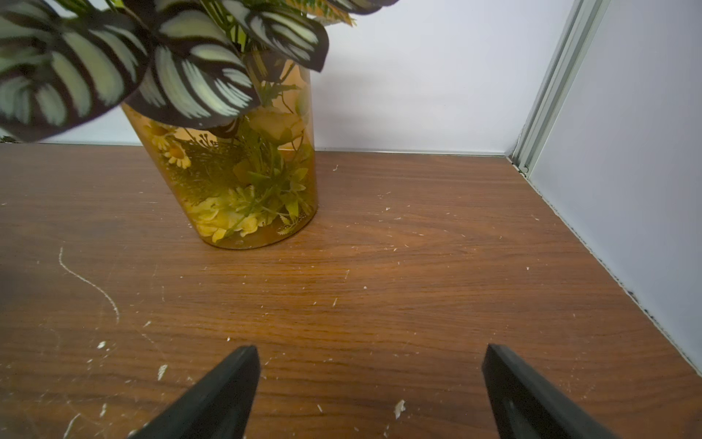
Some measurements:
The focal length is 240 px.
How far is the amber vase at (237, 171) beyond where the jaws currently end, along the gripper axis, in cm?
15.1 cm

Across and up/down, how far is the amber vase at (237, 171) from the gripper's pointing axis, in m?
left by 0.114 m and up by 0.027 m

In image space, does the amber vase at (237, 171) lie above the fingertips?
yes

